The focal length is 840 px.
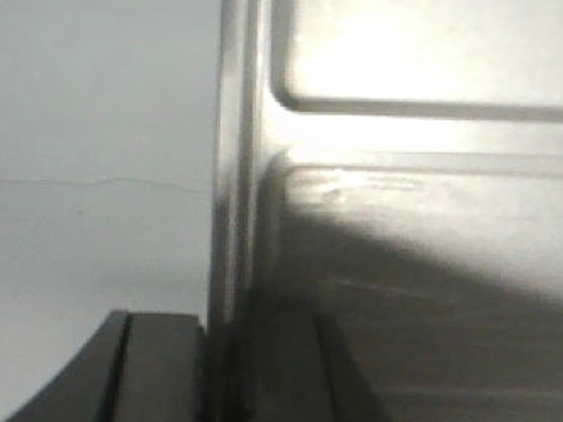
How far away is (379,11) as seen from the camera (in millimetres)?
125

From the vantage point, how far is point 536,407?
0.464 ft

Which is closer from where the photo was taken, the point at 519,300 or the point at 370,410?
the point at 370,410

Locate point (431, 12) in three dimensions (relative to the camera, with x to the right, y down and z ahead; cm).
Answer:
(2.2, -2.9, 12.6)

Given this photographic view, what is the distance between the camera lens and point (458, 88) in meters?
0.127

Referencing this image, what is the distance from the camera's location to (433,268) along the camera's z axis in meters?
0.132

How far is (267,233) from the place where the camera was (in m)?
0.128

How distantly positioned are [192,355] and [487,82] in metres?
0.060

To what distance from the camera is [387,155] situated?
0.127 meters

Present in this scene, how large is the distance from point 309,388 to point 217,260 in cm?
3.1

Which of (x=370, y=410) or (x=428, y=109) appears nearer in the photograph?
(x=370, y=410)

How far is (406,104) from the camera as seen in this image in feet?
0.419

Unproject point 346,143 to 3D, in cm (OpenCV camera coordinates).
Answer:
(1.0, -1.0, 12.6)

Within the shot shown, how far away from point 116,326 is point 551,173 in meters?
0.071

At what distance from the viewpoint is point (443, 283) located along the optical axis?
0.434 ft

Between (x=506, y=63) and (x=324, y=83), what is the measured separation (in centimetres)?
2.7

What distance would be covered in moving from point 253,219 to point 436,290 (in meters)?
0.031

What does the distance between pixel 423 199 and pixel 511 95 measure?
0.020 meters

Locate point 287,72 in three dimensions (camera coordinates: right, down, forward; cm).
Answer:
(0.1, -2.1, 12.6)

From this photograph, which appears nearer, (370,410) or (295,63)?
(370,410)

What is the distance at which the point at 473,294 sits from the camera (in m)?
0.132
